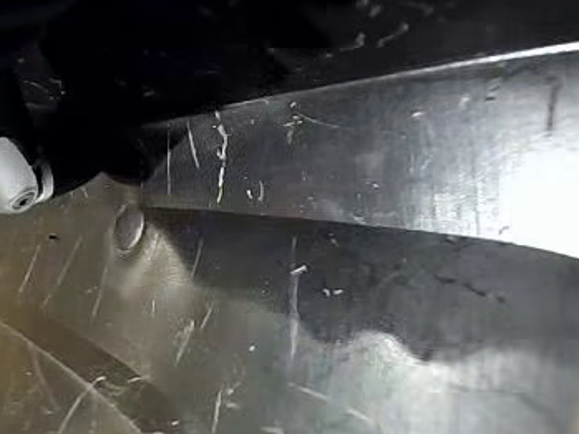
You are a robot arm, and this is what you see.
Input: What distance is the spot at (286, 98) from the camera at?
Output: 9.9 cm
Input: What distance is the spot at (289, 363) from the camera at?
Output: 8.7 cm
Input: What distance is the spot at (206, 62) from the camera at?
Output: 9.5 cm
Input: What distance is the spot at (229, 375) from the camera at?
Output: 9.1 cm
Input: What distance is the spot at (334, 166) from the camera at?
Output: 9.1 cm
Input: What distance is the spot at (427, 255) from the camera at?
Output: 8.3 cm
